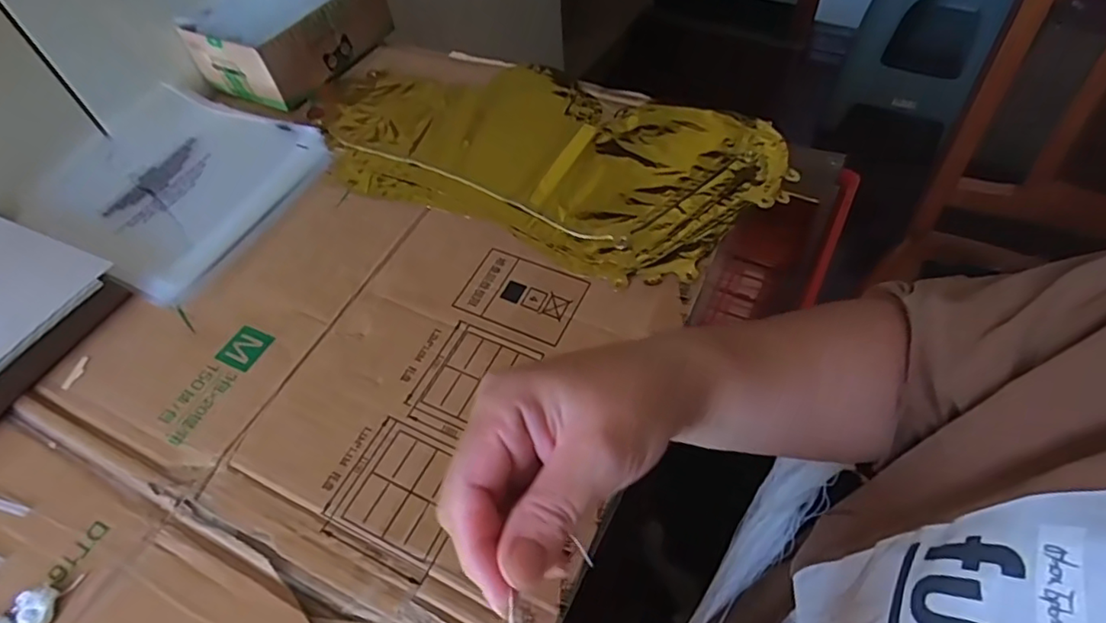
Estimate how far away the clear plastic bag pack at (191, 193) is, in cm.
56.0
